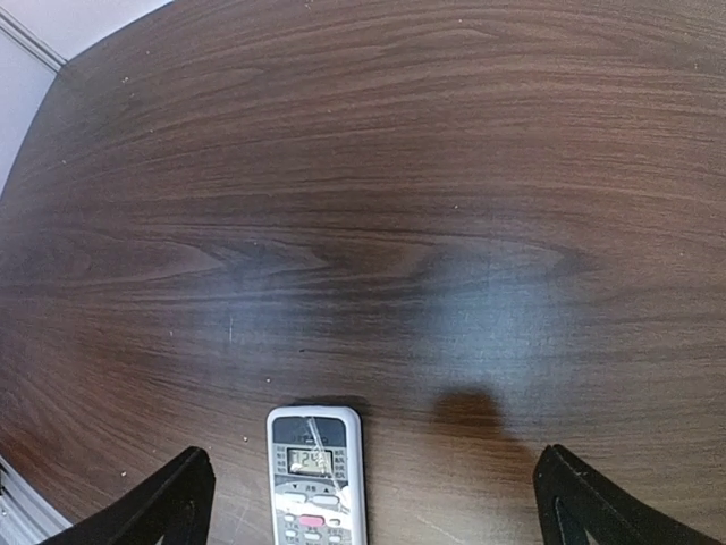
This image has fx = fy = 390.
point (180, 144) or point (383, 443) nearer to camera
Point (383, 443), by the look of it.
Which object lies further away from the lens, point (168, 274) or point (364, 279)?
Point (168, 274), I'd say.
Check whether the distance from the camera to point (570, 170) exceeds 500 mm.
No.
How far does the camera sit from point (269, 335)? I need it in mm.
Maybe 236 mm.
Distance from point (168, 274) to point (383, 443)? I need it in mm.
206 mm or so.
Length of the straight line joining point (570, 170) and point (269, 335)? I need it in mm.
~216 mm
Point (431, 87) is how far from the camera? I need it in mm.
It's about 257 mm away.
